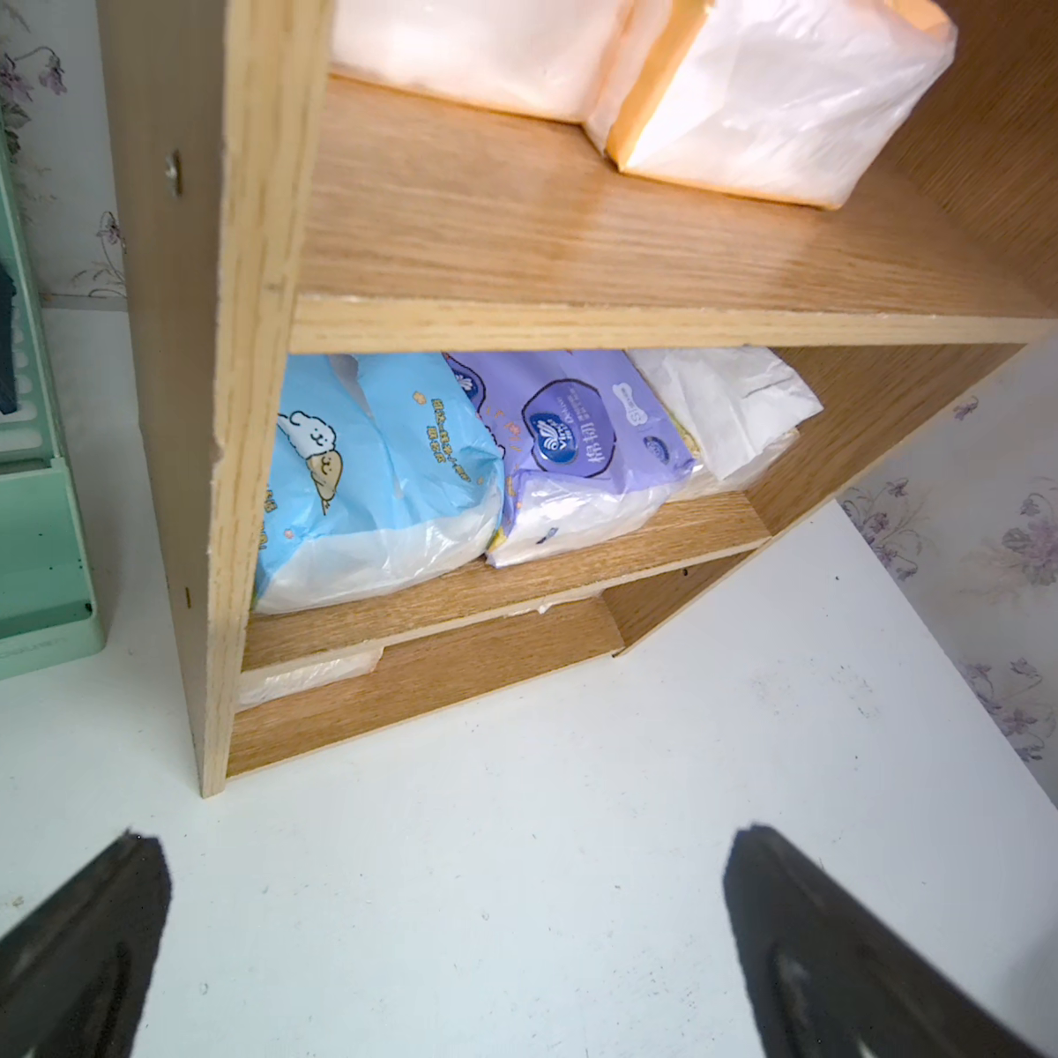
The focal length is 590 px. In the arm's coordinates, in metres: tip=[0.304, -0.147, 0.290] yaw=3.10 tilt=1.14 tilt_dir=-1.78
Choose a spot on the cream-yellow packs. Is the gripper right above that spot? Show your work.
Cream-yellow packs: at (759, 110)
Going straight down, the gripper lands at: (269, 952)
Gap right in the image ≈ 0.059 m
Gap up in the image ≈ 0.153 m
Image right, in the arm's axes = (cos(yaw), sin(yaw)) = (cos(3.10), sin(3.10)) = (-0.999, 0.042)
Image up, in the arm's axes = (-sin(yaw), cos(yaw)) = (-0.042, -0.999)
Move = gap right × image right + gap up × image up = 0.059 × (-0.999, 0.042) + 0.153 × (-0.042, -0.999) = (-0.065, -0.150) m
Target = tip + move = (0.304, -0.147) + (-0.065, -0.150) = (0.239, -0.297) m
Length of the move = √((-0.065)² + (-0.150)²) = 0.163 m
Lined up (within 0.02 m)? 0.163 ≥ 0.02, so no
